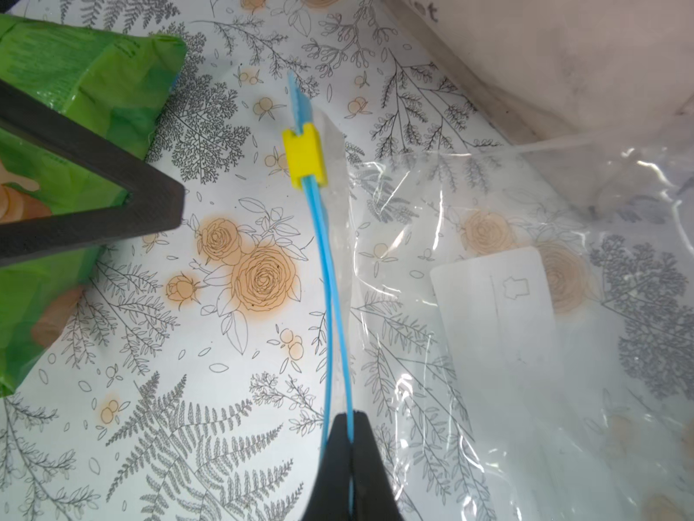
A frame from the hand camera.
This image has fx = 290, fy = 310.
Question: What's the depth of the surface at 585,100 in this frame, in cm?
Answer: 13.9 cm

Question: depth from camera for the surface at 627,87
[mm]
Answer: 127 mm

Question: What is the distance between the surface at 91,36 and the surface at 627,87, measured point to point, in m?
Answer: 0.286 m

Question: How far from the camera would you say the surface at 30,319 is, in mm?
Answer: 157 mm

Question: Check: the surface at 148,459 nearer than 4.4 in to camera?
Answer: no

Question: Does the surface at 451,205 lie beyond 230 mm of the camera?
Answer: no

